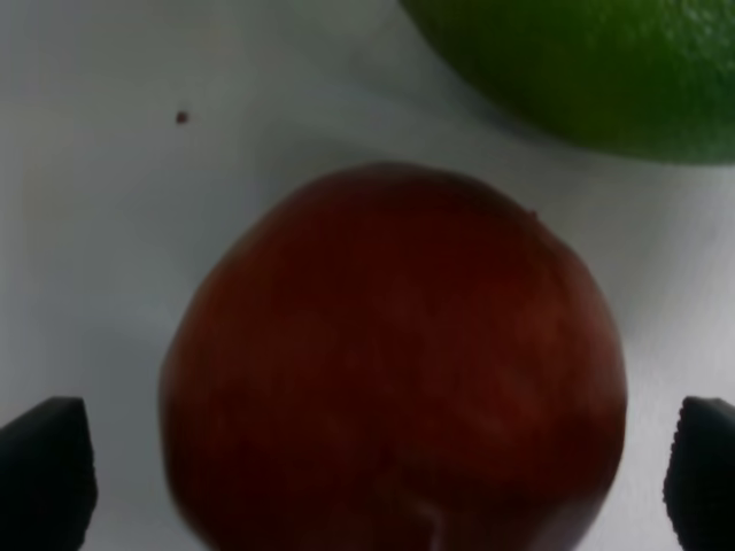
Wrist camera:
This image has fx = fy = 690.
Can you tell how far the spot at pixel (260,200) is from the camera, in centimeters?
16.7cm
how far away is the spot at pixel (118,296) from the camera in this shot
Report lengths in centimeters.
17.8cm
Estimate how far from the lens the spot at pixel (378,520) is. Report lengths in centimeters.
9.7cm
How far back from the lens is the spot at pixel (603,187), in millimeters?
155mm
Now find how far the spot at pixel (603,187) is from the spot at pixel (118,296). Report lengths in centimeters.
12.1cm
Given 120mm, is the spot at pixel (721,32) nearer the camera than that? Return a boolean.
True
